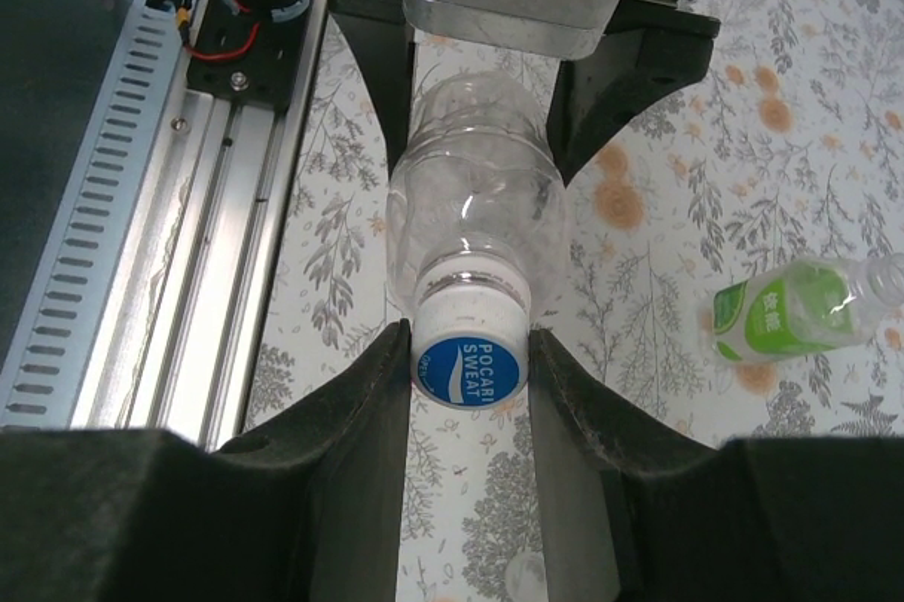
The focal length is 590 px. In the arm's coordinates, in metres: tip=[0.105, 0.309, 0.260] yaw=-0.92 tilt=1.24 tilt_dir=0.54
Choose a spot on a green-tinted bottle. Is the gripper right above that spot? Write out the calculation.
Green-tinted bottle: pixel (803, 305)
Where the gripper would land: (471, 340)
Offset right in the picture ≈ 0.261 m
Offset up in the picture ≈ 0.072 m
Picture right, in the arm's axes = (cos(yaw), sin(yaw)) = (cos(-0.92), sin(-0.92)) = (0.606, -0.796)
Picture up, in the arm's axes = (-sin(yaw), cos(yaw)) = (0.796, 0.606)
Move = offset right × picture right + offset up × picture up = 0.261 × (0.606, -0.796) + 0.072 × (0.796, 0.606) = (0.215, -0.164) m
New position = tip + move = (0.105, 0.309) + (0.215, -0.164) = (0.320, 0.145) m
Length of the move = √(0.215² + (-0.164)²) = 0.270 m
Lined up (within 0.02 m)? 0.270 ≥ 0.02, so no
